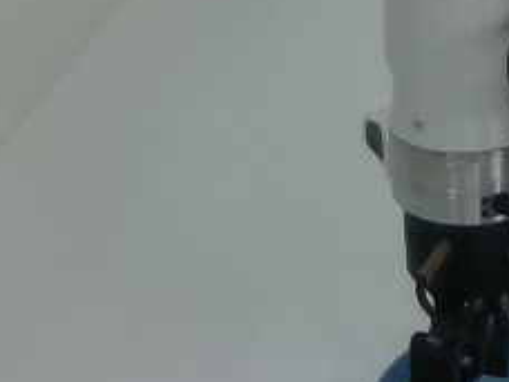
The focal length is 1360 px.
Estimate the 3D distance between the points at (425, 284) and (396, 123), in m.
0.105
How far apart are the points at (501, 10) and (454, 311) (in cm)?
19.2
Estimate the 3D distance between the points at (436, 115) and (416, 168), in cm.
3.7
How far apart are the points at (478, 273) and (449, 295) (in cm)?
2.3
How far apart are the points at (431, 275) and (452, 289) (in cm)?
1.4
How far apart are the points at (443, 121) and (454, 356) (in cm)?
14.0
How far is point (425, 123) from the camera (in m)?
0.742
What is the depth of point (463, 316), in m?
0.798
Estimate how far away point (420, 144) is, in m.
0.751
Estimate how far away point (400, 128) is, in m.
0.758
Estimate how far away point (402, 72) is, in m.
0.737
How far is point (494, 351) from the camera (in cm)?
90.2
